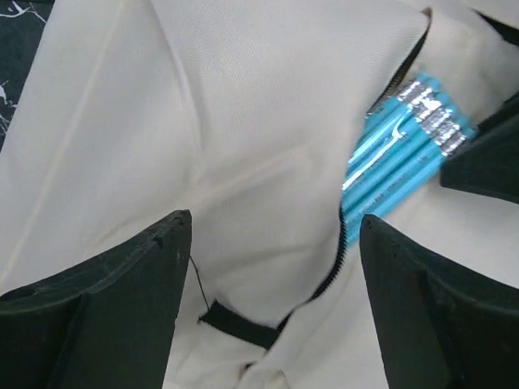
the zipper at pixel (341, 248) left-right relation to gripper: right
